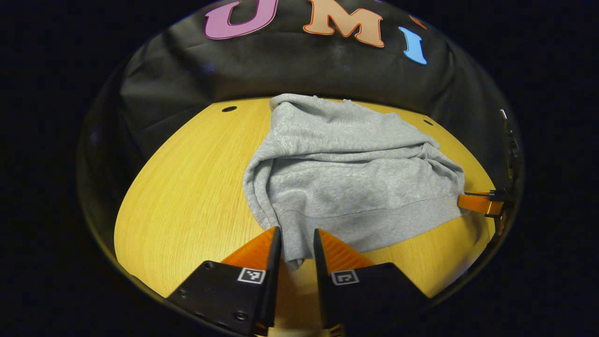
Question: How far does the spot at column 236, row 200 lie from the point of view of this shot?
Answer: 17.9cm

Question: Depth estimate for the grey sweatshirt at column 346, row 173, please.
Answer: 18.9cm

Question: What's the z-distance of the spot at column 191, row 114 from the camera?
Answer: 46.4cm

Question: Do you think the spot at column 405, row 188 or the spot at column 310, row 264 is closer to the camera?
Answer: the spot at column 310, row 264

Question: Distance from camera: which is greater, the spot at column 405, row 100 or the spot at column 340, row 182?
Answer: the spot at column 405, row 100

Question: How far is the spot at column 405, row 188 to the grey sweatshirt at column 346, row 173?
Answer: 9.6cm

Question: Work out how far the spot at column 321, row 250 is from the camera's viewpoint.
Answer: 9.9cm

